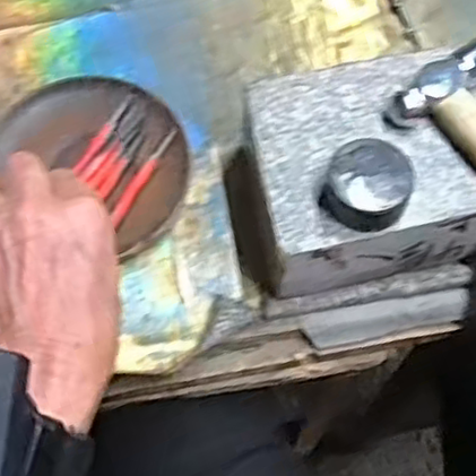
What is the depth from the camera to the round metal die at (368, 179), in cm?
32.6
